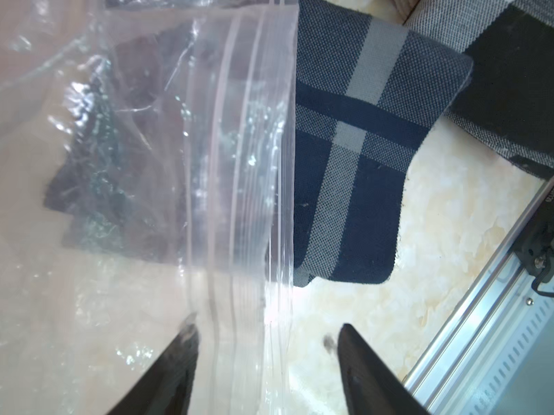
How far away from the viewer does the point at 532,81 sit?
0.624 ft

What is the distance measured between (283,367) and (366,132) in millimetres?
224

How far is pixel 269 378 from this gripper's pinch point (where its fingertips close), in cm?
17.3

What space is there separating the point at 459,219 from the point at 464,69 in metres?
0.175

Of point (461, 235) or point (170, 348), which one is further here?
point (461, 235)

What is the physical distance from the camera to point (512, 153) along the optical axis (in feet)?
0.724

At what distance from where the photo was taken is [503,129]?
21.2cm

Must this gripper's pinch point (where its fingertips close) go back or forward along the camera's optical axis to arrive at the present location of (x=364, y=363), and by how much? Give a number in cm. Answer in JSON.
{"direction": "back", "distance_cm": 2.3}

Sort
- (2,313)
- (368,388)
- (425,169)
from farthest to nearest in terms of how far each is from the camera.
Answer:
(425,169), (2,313), (368,388)

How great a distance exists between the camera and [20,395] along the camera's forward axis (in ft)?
0.592

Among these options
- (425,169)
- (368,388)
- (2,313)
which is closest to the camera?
(368,388)

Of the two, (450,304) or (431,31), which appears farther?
(450,304)

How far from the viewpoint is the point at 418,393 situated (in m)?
0.283

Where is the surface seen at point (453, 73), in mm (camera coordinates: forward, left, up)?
(178, -133, 95)

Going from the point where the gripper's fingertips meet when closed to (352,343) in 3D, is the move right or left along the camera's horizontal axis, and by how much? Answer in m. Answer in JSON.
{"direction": "right", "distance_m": 0.029}

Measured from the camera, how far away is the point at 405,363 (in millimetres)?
276

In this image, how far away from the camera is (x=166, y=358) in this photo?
0.073 metres

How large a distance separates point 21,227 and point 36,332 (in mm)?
79

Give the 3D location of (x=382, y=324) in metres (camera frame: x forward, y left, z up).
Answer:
(0.265, -0.117, -0.123)

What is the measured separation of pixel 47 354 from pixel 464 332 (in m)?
0.434

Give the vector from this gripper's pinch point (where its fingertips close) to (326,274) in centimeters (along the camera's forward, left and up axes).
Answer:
(10.5, -4.5, -0.5)

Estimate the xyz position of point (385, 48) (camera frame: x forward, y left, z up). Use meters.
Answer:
(0.179, -0.083, 0.114)

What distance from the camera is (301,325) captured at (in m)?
0.240

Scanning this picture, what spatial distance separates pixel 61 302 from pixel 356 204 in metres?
0.254

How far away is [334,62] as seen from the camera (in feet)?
0.603

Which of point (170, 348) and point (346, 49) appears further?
point (346, 49)

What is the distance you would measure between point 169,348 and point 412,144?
21.5 cm
